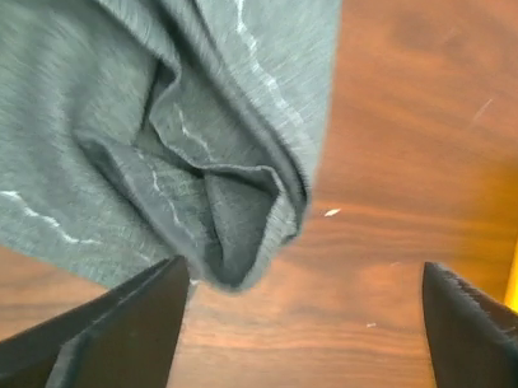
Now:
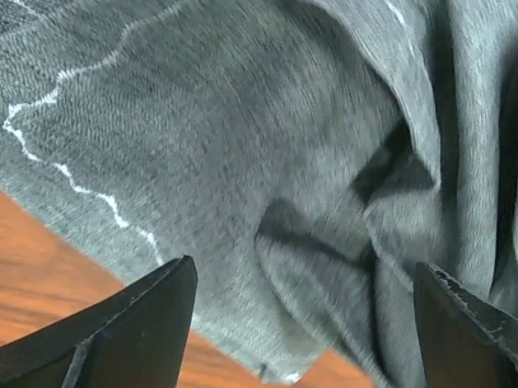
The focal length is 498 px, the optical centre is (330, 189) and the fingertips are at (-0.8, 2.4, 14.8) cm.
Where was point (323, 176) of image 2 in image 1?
[115, 104]
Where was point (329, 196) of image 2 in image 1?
[128, 118]
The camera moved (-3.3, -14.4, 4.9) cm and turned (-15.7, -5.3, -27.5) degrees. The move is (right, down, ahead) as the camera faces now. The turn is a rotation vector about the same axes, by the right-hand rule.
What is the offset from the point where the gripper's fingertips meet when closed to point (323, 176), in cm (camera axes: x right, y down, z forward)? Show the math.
Match in image 1: (115, 104)
Lens distortion: small
Corrected for the turn = (115, 104) rotated by (15.7, 5.3, 27.5) degrees = (247, -127)
Disparity in y = -127 - 176 = -303 px
Pixels from centre = -127 - 189 = -316 px
Depth = (focal length · move down - pixels from centre · move ahead) / disparity = (498 · (-14.4) - (-316) · 4.9) / (-303) = (-7171.2 - (-1548.4)) / (-303) = -5622.8 / (-303) = 18.6 cm
Right of the camera = (x - centre x) · depth / focal length = (323 - 330) · 18.6 / 498 = -0.3 cm
Down from the camera = (y - centre y) · depth / focal length = (176 - 189) · 18.6 / 498 = -0.5 cm
From the fingertips = (right, down, depth) - fingertips = (-0.3, -0.5, 18.6) - (-0.8, 2.4, 14.8) = (0.5, -2.9, 3.8) cm
Would closing now pinch that exact spot? no
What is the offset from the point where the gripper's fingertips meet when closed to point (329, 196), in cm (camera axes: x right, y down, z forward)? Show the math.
Match in image 1: (128, 118)
Lens distortion: small
Corrected for the turn = (128, 118) rotated by (15.7, 5.3, 27.5) degrees = (253, -106)
Disparity in y = -106 - 196 = -302 px
Pixels from centre = -106 - 189 = -295 px
Depth = (focal length · move down - pixels from centre · move ahead) / disparity = (498 · (-14.4) - (-295) · 4.9) / (-302) = (-7171.2 - (-1445.5)) / (-302) = -5725.7 / (-302) = 19.0 cm
Right of the camera = (x - centre x) · depth / focal length = (329 - 330) · 19.0 / 498 = 0.0 cm
Down from the camera = (y - centre y) · depth / focal length = (196 - 189) · 19.0 / 498 = 0.3 cm
From the fingertips = (right, down, depth) - fingertips = (0.0, 0.3, 19.0) - (-0.8, 2.4, 14.8) = (0.8, -2.1, 4.2) cm
Would closing now pinch that exact spot? no
